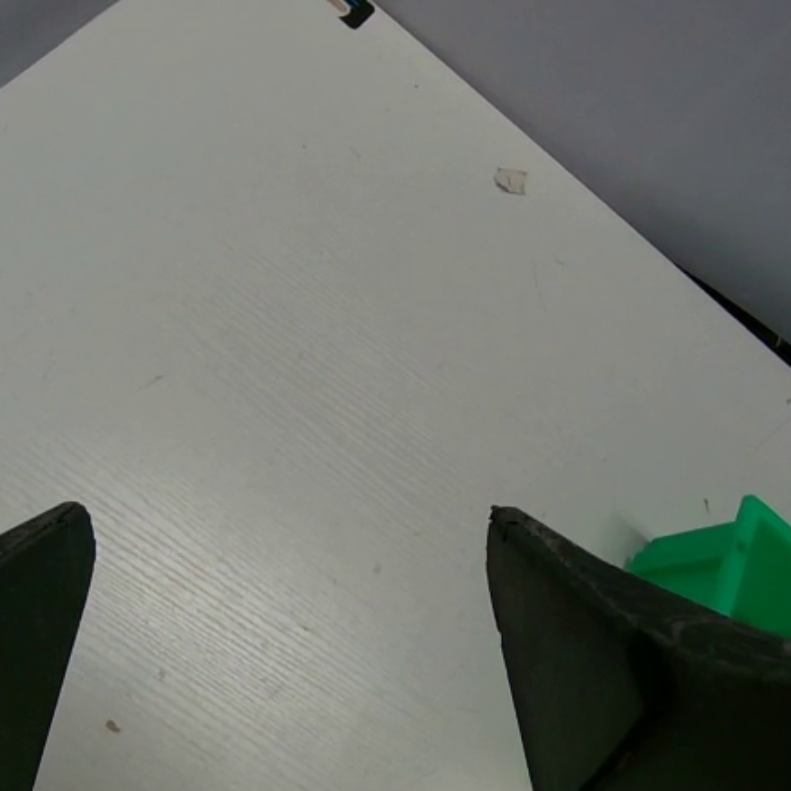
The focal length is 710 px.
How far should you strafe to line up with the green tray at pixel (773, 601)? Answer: To be in line with the green tray, the fingertips should slide 28.5 centimeters right.
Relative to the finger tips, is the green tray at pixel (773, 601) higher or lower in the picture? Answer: The green tray at pixel (773, 601) is lower in the picture.
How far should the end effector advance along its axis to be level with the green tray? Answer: The forward distance from the fingertips along the tool axis to the green tray is 11.5 centimeters.
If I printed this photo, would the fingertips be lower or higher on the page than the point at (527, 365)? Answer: The fingertips are lower in the photo.
